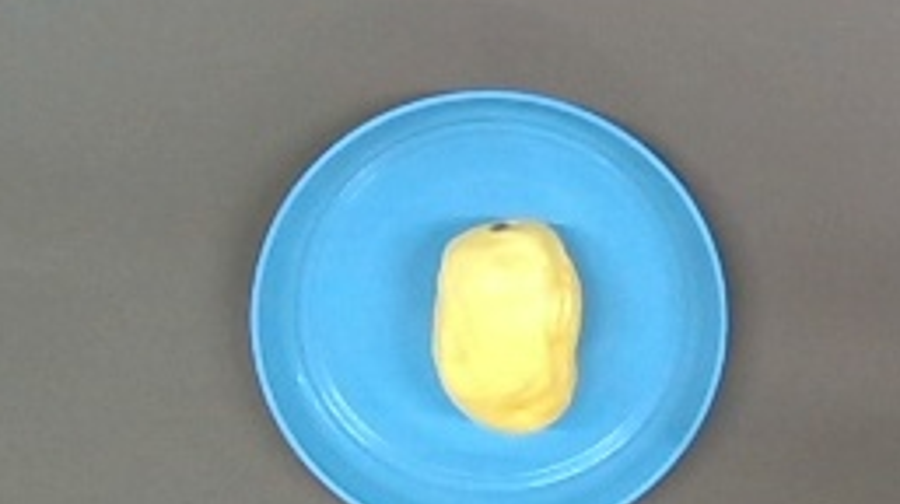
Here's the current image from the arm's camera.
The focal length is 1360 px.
Would a 1 inch slot accommodate the yellow potato widthwise? (yes/no)

No.

How long is the yellow potato in actual size? I need it in inches.

3.5 inches.

What depth would a depth sensor at the camera report for the yellow potato? I need it in inches.

21.2 inches.

Let me check the distance from the light-blue plate at (450, 162) to the yellow potato at (506, 327). I need it in inches.

3.1 inches.

Give me the range from the camera to the light-blue plate. I need it in inches.

22.6 inches.

